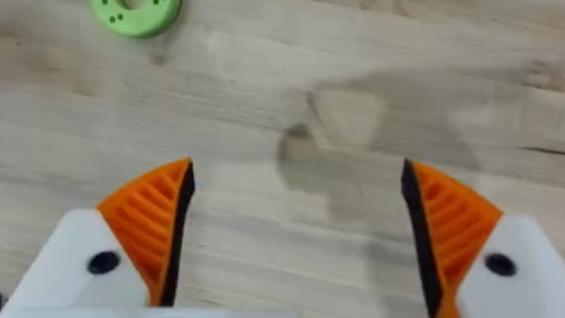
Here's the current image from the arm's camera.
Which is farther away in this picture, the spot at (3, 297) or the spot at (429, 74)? spot at (3, 297)
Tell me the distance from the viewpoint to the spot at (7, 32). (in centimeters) 44.9
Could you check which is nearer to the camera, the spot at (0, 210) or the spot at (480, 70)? spot at (480, 70)
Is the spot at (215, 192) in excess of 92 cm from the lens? no
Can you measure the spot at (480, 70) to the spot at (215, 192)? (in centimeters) 30.0
